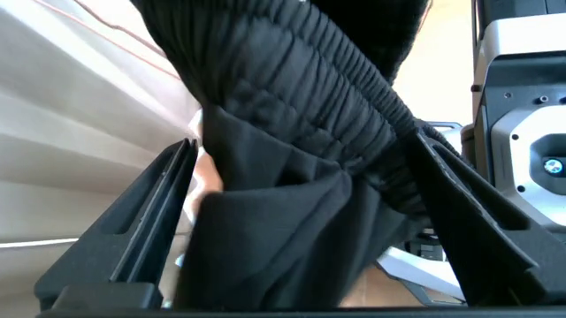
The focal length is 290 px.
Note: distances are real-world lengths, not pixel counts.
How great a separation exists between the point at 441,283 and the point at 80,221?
108.2 centimetres

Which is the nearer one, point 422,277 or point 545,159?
point 545,159

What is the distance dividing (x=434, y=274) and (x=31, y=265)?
109.2cm

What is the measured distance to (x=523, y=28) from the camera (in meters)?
0.348

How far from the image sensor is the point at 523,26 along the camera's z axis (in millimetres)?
349

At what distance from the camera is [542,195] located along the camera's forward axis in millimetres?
319

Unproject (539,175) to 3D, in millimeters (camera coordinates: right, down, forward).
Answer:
(300, 19, 331)

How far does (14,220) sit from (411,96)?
1397 millimetres

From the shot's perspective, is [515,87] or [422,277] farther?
[422,277]

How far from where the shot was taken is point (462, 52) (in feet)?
4.222

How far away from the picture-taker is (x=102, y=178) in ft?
2.608

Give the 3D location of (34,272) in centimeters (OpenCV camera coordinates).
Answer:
(-52.9, 24.3, 60.6)

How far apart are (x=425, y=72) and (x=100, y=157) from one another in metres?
1.328

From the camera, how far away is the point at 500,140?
13.59 inches

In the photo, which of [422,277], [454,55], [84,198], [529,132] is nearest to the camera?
[529,132]

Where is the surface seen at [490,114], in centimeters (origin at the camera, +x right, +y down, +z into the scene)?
(26.9, -5.8, 36.7)

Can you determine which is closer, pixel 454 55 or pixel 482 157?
pixel 482 157

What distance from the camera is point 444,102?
1.261m

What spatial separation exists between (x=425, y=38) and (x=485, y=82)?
1147 mm

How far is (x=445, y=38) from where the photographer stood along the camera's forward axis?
1319 millimetres

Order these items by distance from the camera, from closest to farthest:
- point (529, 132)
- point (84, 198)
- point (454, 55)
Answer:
1. point (529, 132)
2. point (84, 198)
3. point (454, 55)

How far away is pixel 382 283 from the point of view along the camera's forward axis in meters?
1.172

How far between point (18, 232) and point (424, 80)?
4.838 feet
